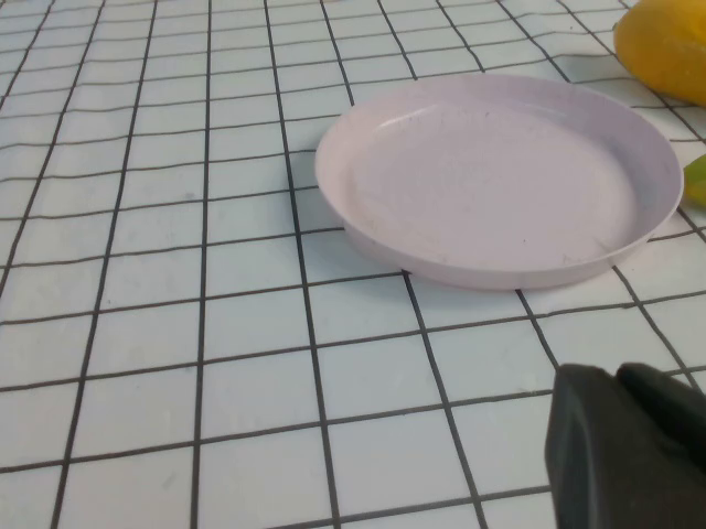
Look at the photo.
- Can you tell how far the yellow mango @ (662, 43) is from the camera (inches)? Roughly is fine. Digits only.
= 16
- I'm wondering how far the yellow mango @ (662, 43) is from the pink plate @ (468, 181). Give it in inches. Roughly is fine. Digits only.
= 6
